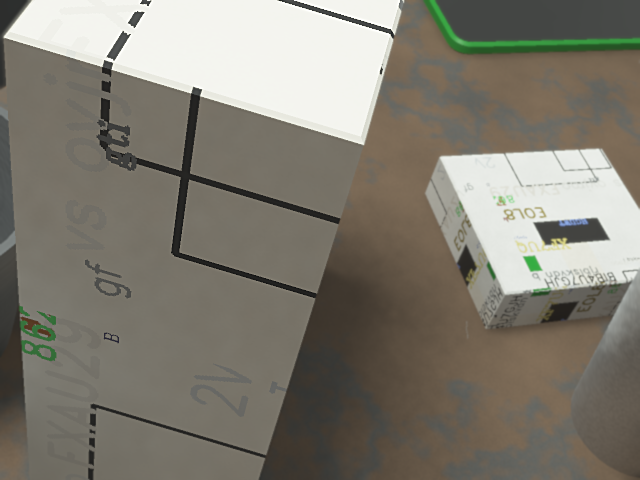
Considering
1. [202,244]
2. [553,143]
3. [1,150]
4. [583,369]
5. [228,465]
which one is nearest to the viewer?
[202,244]

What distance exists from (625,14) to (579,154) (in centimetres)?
16.9

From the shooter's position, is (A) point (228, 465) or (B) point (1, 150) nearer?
(A) point (228, 465)

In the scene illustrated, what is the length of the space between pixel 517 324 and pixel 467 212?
0.171ft

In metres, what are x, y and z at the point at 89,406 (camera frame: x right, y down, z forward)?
(-0.054, 0.039, 0.224)

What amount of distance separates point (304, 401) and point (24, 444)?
102 mm

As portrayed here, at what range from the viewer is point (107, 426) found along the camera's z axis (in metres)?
0.228

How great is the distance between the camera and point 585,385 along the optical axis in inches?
14.53

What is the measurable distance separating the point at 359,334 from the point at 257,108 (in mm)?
247

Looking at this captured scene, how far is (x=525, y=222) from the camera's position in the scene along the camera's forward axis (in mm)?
413

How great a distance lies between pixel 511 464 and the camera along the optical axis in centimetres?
36.1

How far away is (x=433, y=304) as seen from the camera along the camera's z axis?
0.406 m

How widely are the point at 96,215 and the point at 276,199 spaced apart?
0.036 meters

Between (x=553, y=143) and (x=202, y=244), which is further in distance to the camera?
(x=553, y=143)

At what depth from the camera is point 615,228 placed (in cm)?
42.2

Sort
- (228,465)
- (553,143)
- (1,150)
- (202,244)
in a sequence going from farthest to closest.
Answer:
(553,143)
(1,150)
(228,465)
(202,244)

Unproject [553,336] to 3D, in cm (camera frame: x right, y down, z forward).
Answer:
(10.0, 4.1, 40.7)

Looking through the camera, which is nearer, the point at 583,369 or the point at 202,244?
the point at 202,244

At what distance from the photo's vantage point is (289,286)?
0.582 feet

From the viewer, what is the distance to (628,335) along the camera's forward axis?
332 mm

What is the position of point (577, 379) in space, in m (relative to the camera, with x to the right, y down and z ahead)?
(0.106, 0.058, 0.394)

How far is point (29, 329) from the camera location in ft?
0.676

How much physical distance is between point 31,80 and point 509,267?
27.2 cm
